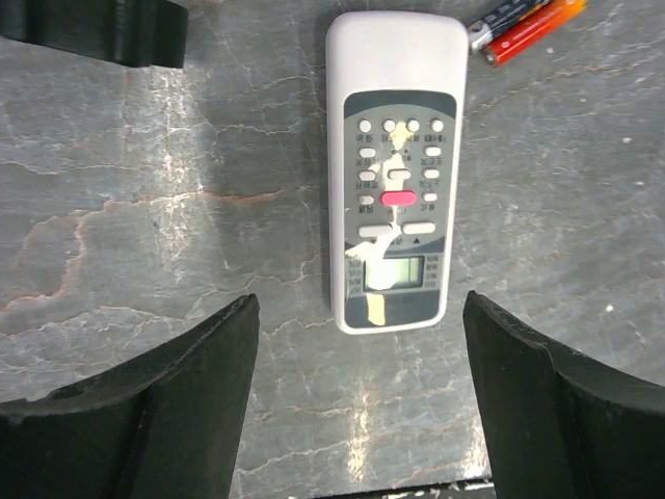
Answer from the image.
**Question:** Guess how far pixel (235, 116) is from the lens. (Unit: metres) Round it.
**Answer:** 0.18 metres

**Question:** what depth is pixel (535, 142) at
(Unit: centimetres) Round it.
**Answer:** 20 centimetres

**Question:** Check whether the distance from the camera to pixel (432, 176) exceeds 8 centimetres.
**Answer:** yep

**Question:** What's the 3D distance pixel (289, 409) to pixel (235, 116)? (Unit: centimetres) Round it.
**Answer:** 15 centimetres

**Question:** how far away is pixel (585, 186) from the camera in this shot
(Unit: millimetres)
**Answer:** 212 millimetres

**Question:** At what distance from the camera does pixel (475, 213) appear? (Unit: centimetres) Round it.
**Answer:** 21 centimetres

